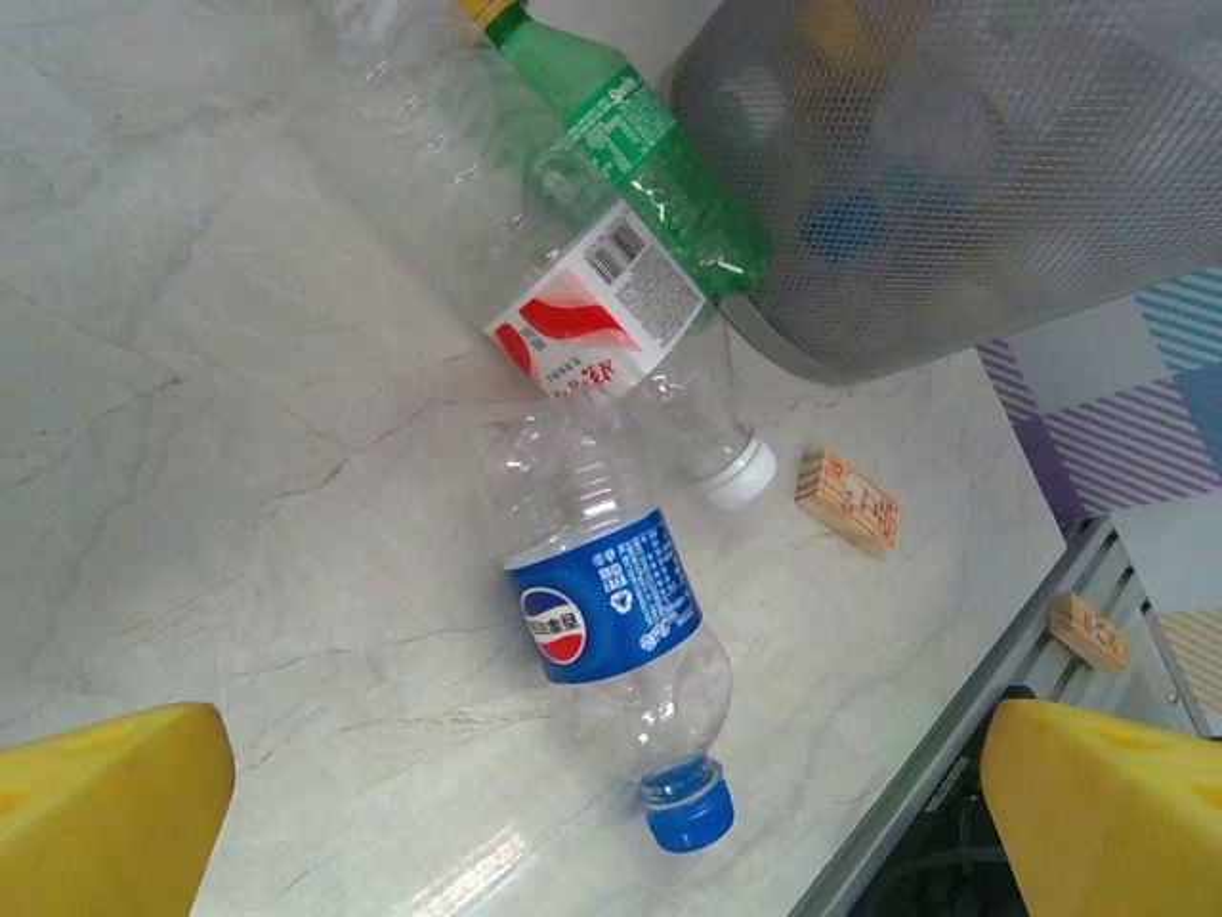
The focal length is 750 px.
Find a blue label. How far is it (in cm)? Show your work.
Location: (608, 602)
Endpoints: (533, 635), (684, 574)
Size in the image = sqrt((684 - 533)^2 + (635 - 574)^2) = 163 px
Physical size ≈ 5.2 cm
Depth = focal length * physical size / size in the image = 750 * 5.2 / 163 = 23.9 cm
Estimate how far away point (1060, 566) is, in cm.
51.4
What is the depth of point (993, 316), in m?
0.313
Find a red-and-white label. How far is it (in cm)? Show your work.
Location: (613, 306)
Endpoints: (537, 380), (667, 254)
Size in the image = sqrt((667 - 537)^2 + (380 - 254)^2) = 181 px
Physical size ≈ 6.6 cm
Depth = focal length * physical size / size in the image = 750 * 6.6 / 181 = 27.3 cm
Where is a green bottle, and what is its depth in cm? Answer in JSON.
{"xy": [617, 119], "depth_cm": 27.9}
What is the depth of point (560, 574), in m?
0.229
